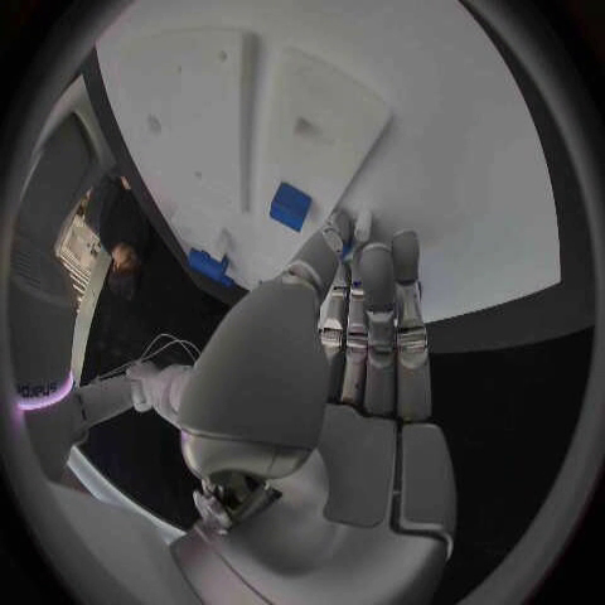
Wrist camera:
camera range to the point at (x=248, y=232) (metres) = 0.166
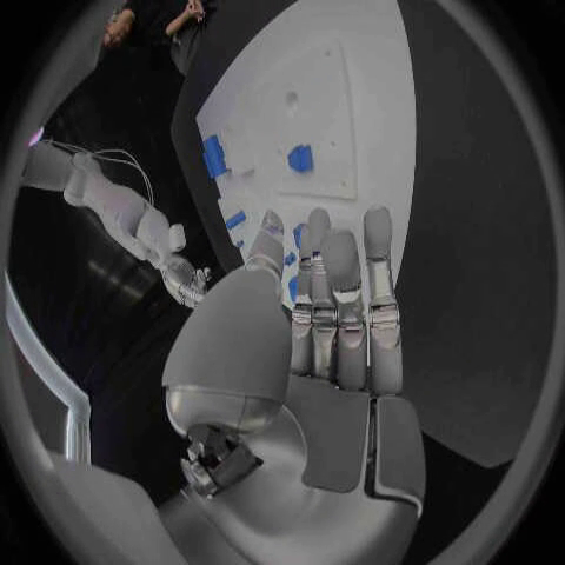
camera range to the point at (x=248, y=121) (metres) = 0.165
